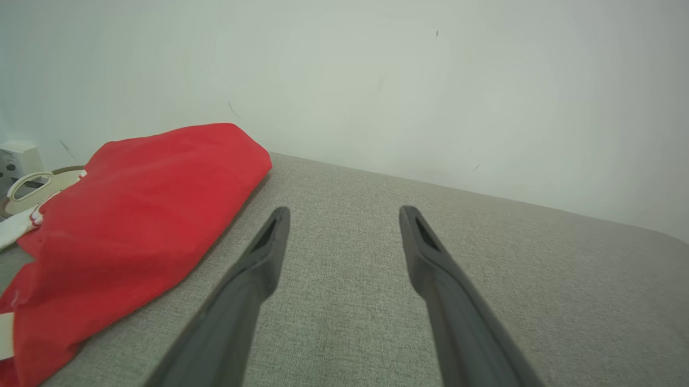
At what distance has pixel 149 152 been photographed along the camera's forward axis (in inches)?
10.62

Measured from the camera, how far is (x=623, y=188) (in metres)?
0.622

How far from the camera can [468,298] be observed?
6.7 cm

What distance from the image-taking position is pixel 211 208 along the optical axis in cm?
23.8

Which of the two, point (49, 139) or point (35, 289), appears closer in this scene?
point (35, 289)

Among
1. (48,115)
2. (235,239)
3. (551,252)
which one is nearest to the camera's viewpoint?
(235,239)

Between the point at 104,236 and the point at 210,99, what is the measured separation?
1.505ft

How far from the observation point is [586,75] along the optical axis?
1.711 feet

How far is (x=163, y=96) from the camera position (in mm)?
568

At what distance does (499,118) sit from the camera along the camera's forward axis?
1.852 feet

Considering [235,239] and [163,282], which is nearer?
[163,282]

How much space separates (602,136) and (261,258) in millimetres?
769

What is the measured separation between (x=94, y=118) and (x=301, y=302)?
70.7cm

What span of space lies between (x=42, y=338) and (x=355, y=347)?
0.185 metres

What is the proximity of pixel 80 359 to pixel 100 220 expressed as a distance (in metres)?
0.092

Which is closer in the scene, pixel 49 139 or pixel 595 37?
pixel 595 37

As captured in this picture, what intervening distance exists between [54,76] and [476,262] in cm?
88.2

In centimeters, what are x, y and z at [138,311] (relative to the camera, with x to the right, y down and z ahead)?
(-14.2, 8.2, 18.4)

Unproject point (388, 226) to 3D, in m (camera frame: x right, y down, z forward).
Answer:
(0.048, 0.036, 0.309)

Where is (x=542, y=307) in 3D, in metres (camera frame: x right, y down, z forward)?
(0.176, 0.102, 0.245)

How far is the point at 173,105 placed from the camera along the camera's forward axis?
0.575 meters

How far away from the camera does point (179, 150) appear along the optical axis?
273mm

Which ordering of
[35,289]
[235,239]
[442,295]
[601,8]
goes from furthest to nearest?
[601,8]
[235,239]
[35,289]
[442,295]
